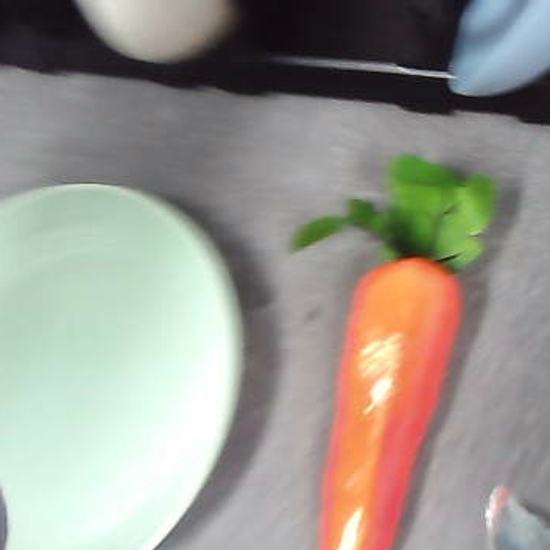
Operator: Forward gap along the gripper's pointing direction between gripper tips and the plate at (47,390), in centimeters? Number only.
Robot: 20.2
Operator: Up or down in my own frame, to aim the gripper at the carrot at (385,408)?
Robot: down
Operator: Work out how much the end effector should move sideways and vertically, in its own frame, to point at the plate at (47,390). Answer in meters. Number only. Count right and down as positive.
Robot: [-0.100, 0.060]
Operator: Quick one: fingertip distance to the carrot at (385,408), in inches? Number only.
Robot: 5.2
